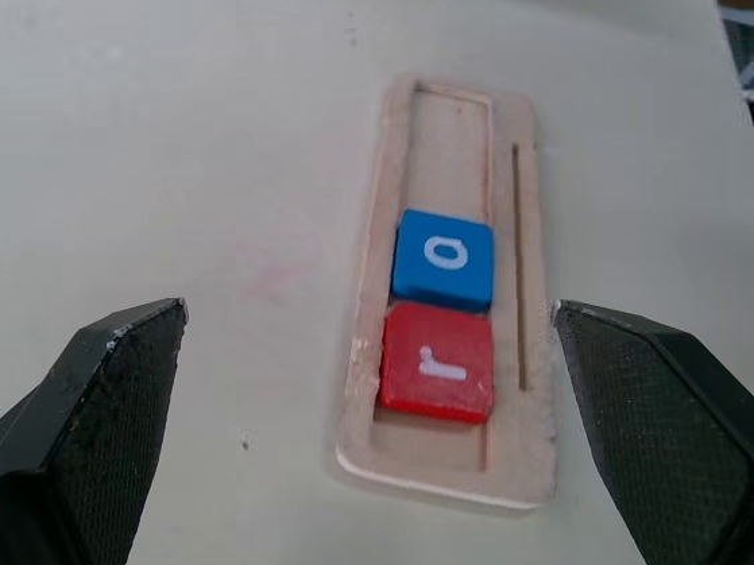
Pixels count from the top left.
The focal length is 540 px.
Q: For my lab report, what is the width of the red block @ <437, 351>?
A: 3 cm B: 5 cm
A: A
Q: Which is the more distant of the blue block @ <444, 254> and the wooden tray @ <455, 157>?
A: the blue block B: the wooden tray
A: B
Q: the wooden tray @ <455, 157> how wide
A: 3 cm B: 6 cm C: 12 cm
A: B
Q: Could you estimate how far the red block @ <437, 351> is from the camera?
A: 70 cm B: 33 cm C: 15 cm D: 7 cm
A: C
Q: How much jaw opening does the blue block @ <444, 254> require?
A: 3 cm B: 1 cm C: 2 cm
A: A
